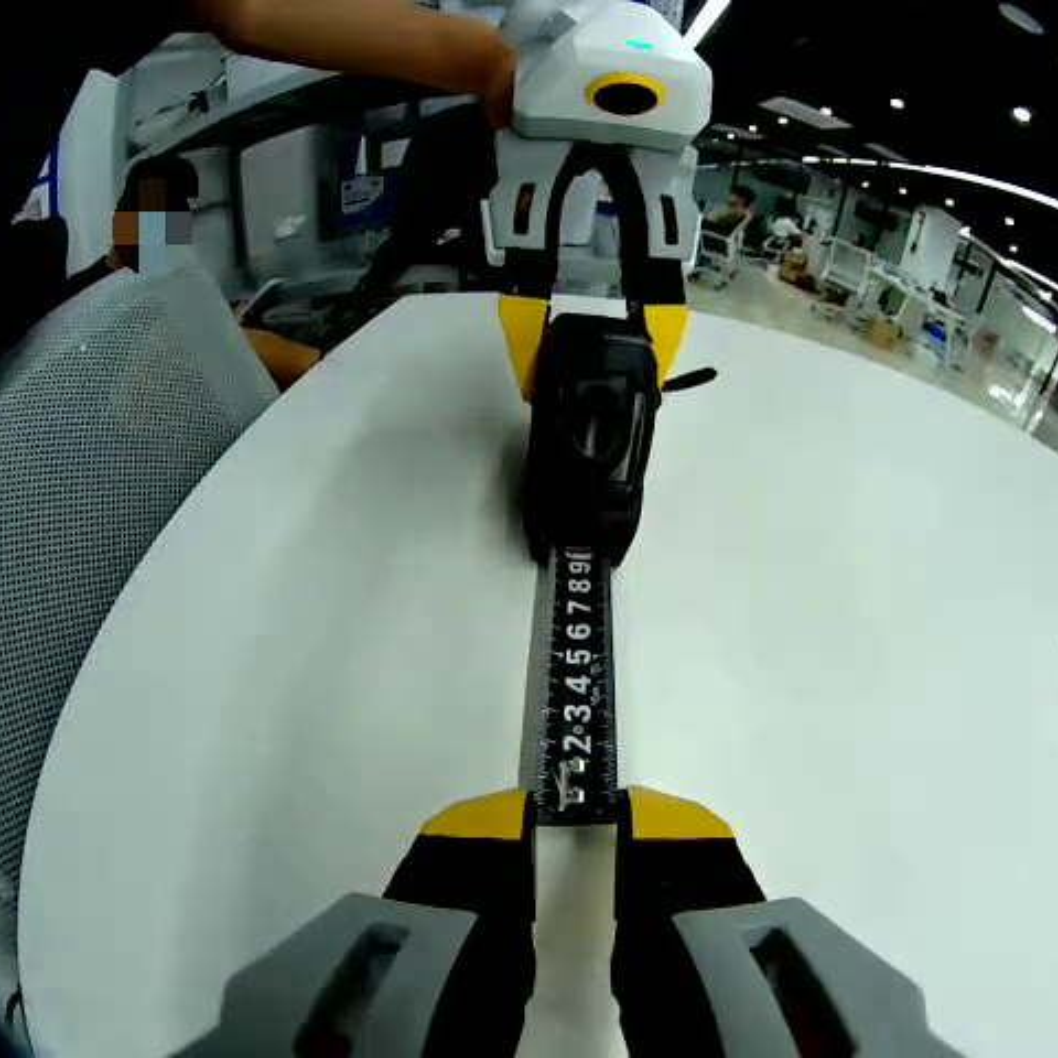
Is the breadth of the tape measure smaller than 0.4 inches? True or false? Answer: False
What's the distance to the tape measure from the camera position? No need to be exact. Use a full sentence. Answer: By my estimate, the tape measure is 5 inches from the camera.
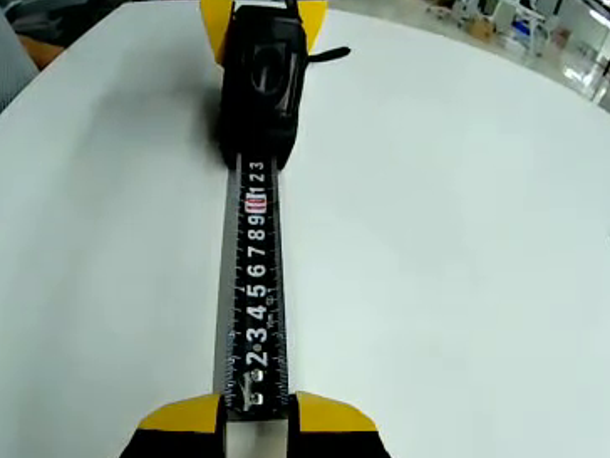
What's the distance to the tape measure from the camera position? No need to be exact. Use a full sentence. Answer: By my estimate, the tape measure is 5 inches from the camera.
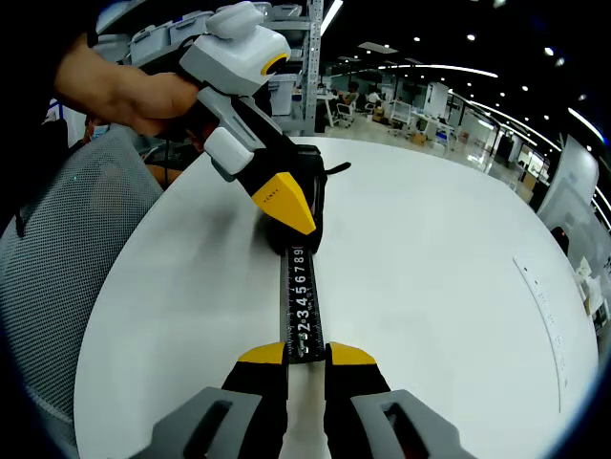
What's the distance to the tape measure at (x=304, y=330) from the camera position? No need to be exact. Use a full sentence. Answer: By my estimate, the tape measure at (x=304, y=330) is 5 inches from the camera.
